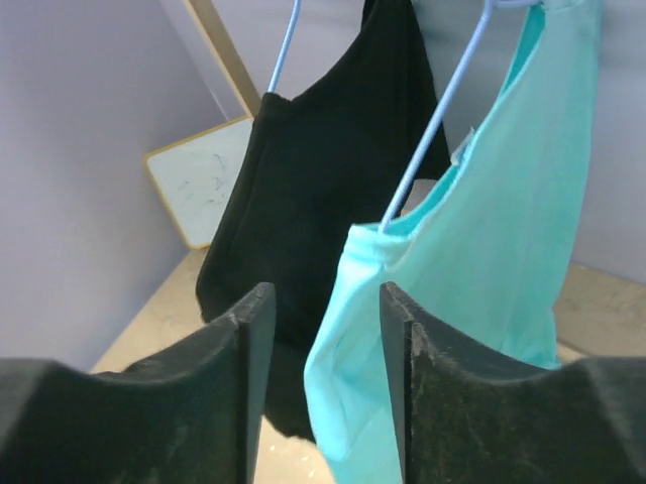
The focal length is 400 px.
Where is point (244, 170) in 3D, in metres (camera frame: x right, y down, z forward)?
(-0.056, -0.050, 0.260)

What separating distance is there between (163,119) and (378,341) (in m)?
0.695

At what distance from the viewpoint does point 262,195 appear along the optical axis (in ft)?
0.885

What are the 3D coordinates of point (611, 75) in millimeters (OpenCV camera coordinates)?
(278, -171, 387)

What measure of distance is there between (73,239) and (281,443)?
1.650 ft

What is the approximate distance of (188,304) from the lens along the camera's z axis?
79.0cm

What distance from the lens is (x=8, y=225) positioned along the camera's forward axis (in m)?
0.610

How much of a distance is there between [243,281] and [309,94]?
0.144 metres

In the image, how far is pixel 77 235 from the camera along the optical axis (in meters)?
0.699

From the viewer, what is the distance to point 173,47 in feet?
2.379

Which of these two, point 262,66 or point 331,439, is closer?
point 331,439

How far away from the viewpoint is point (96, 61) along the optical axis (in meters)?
0.631

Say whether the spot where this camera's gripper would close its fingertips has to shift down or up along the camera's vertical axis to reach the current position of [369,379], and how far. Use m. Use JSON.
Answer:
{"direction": "down", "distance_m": 0.068}

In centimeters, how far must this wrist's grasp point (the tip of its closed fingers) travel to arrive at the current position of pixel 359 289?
6.0

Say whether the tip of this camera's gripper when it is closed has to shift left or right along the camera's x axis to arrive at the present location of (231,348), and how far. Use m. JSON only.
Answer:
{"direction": "left", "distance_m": 0.020}

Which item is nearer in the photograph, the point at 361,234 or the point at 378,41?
the point at 361,234

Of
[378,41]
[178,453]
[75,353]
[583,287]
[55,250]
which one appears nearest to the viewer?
[178,453]

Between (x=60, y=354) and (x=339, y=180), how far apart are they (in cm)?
71.1

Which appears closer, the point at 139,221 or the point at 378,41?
the point at 378,41

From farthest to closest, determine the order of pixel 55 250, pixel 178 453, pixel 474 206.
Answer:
pixel 55 250, pixel 474 206, pixel 178 453

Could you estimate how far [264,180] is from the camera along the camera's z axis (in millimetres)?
268

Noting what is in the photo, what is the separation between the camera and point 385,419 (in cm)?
25.6

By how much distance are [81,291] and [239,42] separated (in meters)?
0.539

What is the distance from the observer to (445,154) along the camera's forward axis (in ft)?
1.950

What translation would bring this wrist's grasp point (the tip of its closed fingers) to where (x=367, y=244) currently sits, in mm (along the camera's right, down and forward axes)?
(21, -17, 56)

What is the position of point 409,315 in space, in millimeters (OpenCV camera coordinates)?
(21, 18, 107)

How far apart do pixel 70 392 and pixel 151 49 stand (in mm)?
806
